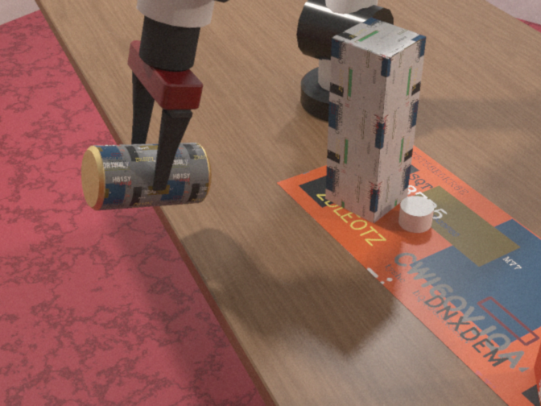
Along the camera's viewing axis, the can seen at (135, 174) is 78.9 centimetres out.
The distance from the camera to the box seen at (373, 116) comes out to 82.9 centimetres.
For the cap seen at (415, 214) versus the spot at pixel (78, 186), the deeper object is the spot at pixel (78, 186).
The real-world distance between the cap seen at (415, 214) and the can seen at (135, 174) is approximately 31.5 centimetres.
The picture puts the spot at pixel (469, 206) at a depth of 93.1 centimetres.
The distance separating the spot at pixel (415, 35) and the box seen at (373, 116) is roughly 9.5 centimetres.
